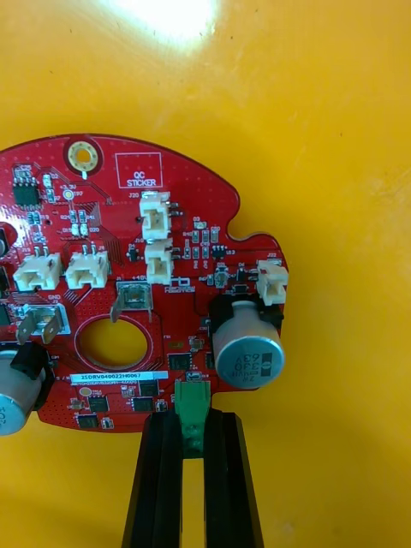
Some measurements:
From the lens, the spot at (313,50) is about 8.1 centimetres away.
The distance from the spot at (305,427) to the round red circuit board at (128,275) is 8.4 centimetres.
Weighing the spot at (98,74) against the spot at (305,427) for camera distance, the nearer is the spot at (98,74).
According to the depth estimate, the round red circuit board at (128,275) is 8.8 centimetres from the camera.
